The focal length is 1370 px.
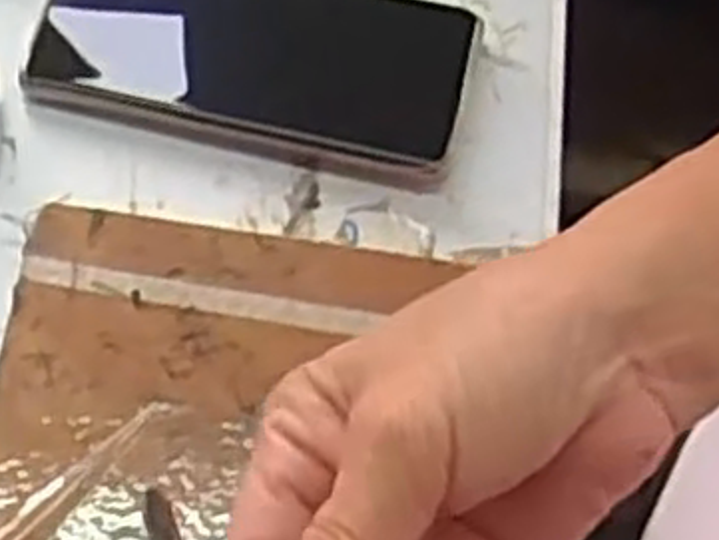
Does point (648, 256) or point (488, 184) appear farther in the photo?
point (488, 184)

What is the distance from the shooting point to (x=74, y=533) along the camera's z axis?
0.431 metres

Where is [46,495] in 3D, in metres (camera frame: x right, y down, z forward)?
(-0.099, 0.071, 0.432)

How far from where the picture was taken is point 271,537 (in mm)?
313

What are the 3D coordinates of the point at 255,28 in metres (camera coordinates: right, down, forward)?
(-0.039, -0.091, 0.512)

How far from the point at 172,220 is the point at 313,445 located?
0.188m

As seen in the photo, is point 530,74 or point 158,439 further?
point 530,74

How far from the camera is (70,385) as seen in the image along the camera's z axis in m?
0.448

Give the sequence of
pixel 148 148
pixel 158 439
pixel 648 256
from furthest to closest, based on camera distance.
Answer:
pixel 148 148
pixel 158 439
pixel 648 256

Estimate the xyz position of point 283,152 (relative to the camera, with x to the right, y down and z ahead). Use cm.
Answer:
(-2.7, -4.3, 49.8)

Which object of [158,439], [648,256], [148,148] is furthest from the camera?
[148,148]

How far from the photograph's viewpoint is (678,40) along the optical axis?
109.6 cm

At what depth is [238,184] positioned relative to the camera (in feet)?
1.627

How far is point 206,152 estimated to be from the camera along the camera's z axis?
19.66 inches

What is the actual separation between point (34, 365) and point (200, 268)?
65mm

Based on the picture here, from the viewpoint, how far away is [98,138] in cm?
49.9

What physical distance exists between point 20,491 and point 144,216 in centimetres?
10.7

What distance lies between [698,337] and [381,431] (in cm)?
7.6

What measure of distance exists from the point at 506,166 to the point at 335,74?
70mm

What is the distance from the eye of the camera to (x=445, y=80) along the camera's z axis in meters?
0.505

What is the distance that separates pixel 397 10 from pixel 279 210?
9.2 cm

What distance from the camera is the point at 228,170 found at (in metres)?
0.498

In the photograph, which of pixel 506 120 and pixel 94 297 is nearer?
pixel 94 297
